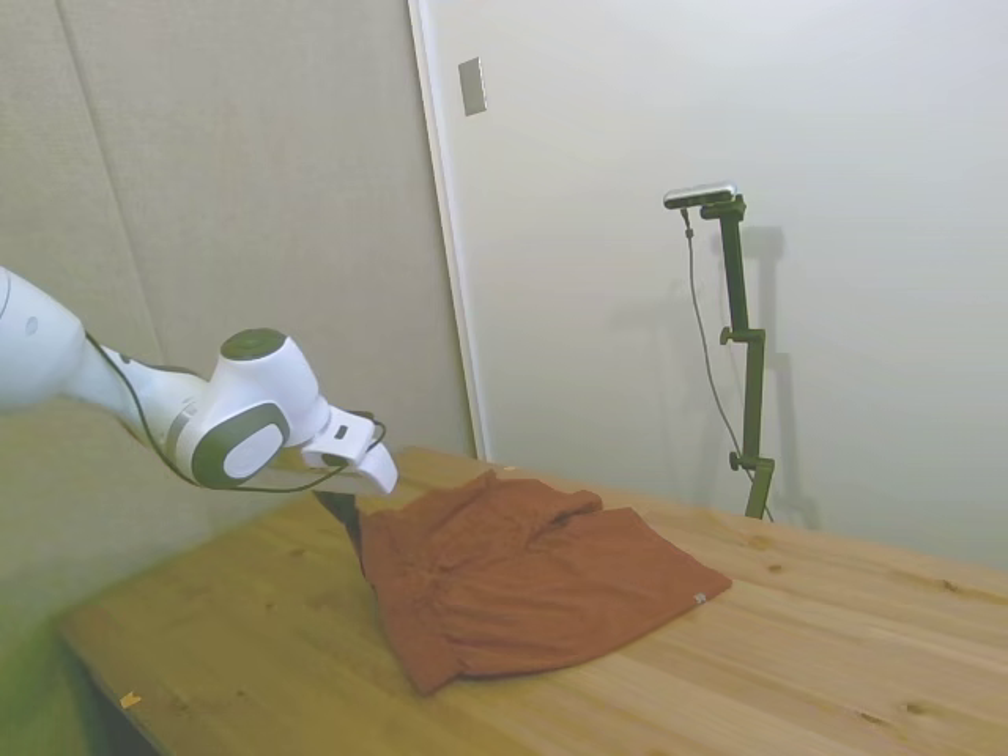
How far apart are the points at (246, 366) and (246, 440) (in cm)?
7.8
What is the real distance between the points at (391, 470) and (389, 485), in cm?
2.0
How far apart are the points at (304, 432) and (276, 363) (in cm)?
10.2
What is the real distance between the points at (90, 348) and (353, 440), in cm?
28.9
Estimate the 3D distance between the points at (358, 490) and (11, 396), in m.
0.410
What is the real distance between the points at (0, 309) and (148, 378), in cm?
24.9
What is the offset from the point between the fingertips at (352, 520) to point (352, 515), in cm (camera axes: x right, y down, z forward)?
0.7, -1.3, -2.7
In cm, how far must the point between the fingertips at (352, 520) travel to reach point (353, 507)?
3.6
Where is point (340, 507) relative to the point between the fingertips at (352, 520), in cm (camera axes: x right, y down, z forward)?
-0.5, -2.7, -4.2
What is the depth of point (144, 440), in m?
0.700
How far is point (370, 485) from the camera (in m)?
0.807
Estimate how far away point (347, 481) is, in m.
0.812
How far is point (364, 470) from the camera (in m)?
0.773
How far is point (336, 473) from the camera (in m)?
0.810
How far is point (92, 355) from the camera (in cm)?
62.0
